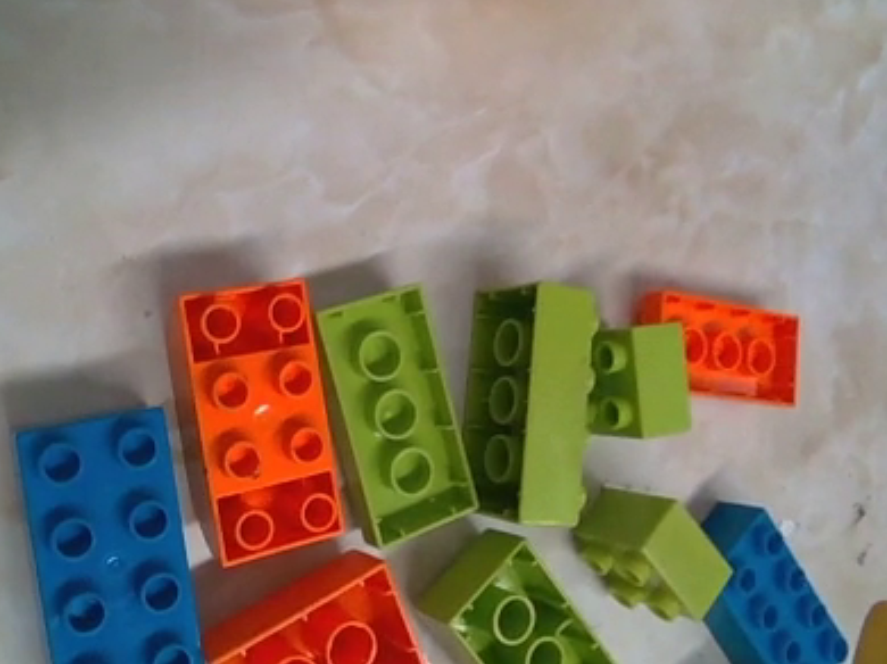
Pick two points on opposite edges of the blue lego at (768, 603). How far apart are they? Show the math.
Real size ≈ 3.4 cm
Edges: (715, 636), (807, 580)
Size in the image = √((807 − 715)² + (636 − 580)²) = 108 px
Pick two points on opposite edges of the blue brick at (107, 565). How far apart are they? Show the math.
Real size ≈ 3.1 cm
Edges: (38, 577), (186, 553)
Size in the image = √((186 − 38)² + (577 − 553)²) = 150 px
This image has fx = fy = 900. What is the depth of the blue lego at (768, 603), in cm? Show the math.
Distance = focal length × real size / size in the image = 900 × 3.4 / 108 = 28.3 cm
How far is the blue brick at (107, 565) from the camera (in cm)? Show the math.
Distance = focal length × real size / size in the image = 900 × 3.1 / 150 = 18.6 cm
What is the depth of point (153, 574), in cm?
19.6
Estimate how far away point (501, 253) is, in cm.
26.9
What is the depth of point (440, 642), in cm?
24.6
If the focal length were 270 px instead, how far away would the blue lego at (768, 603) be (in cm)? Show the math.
Distance = focal length × real size / size in the image = 270 × 3.4 / 108 = 8.5 cm
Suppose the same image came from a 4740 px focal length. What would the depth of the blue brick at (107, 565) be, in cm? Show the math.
Distance = focal length × real size / size in the image = 4740 × 3.1 / 150 = 98.0 cm
